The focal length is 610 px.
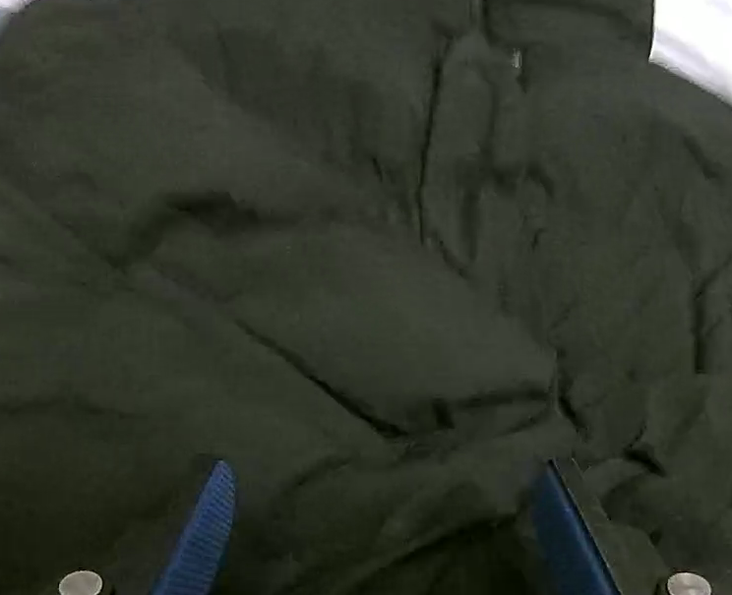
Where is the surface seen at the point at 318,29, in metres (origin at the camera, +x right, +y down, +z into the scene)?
(-0.025, -0.140, 0.292)

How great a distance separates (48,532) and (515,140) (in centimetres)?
27.0

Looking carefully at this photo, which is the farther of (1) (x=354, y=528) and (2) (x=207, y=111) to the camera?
(2) (x=207, y=111)

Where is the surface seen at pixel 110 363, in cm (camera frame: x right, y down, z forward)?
(-6.5, 1.7, 14.4)

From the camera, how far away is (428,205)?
27.7cm

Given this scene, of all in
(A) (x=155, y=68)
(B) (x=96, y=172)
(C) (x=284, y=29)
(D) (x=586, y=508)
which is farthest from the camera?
(C) (x=284, y=29)

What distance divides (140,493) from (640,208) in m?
0.286

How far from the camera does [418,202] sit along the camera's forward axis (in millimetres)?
279

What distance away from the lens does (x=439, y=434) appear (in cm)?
16.6

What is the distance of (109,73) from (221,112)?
2.06 inches

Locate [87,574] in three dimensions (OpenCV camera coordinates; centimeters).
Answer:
(-4.0, 3.9, 7.3)

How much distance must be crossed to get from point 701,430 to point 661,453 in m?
0.019

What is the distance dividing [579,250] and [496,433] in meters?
0.147

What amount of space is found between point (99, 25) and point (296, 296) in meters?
0.164

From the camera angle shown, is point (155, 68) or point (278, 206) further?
point (155, 68)

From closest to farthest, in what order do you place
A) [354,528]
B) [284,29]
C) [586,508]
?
1. [586,508]
2. [354,528]
3. [284,29]

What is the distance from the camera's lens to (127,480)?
0.434 ft

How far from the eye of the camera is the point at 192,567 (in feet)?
0.279

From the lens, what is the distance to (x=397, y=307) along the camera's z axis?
172mm

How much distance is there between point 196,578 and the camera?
0.282 feet

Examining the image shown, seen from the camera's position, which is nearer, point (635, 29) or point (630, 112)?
point (630, 112)

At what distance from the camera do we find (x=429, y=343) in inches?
6.67

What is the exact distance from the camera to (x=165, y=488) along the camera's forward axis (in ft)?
0.436
